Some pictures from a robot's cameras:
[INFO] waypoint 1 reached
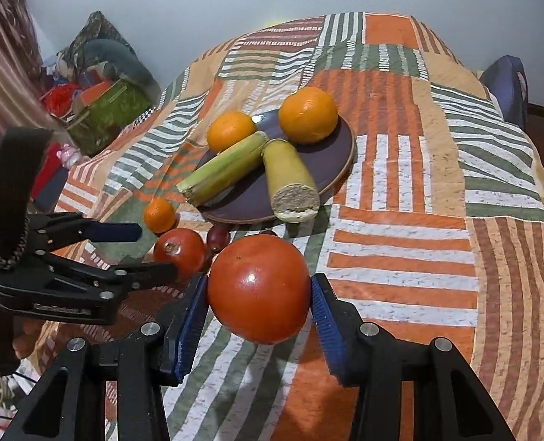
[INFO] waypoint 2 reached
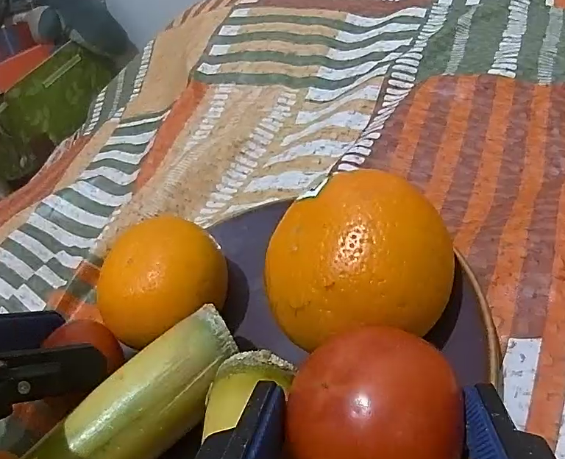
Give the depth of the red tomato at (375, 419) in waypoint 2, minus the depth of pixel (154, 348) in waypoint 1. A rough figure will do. 24 millimeters.
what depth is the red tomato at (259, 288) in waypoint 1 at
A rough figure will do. 97 millimeters.
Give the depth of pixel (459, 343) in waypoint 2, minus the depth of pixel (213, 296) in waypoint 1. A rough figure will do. 31 millimeters.
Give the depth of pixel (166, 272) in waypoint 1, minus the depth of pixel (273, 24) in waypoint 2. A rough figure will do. -218 millimeters.
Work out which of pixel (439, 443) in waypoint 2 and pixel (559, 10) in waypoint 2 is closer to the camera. Pixel (439, 443) in waypoint 2.
